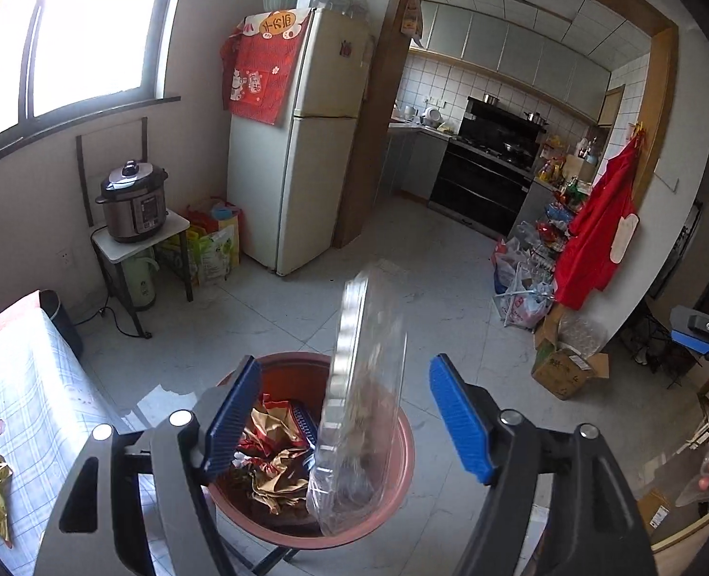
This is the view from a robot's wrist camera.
<question>Let me know the depth of the tiled floor located at (417,276).</question>
<answer>Estimated at 74.3 inches.</answer>
<question>How far apart, point to point, are the tiled floor located at (417,276) and the cream fridge located at (299,139)?</question>
<answer>Looks like 45.5 inches.</answer>
<question>Please report the distance between the lens and the spot at (402,252).</question>
<answer>It's 81.7 inches away.</answer>
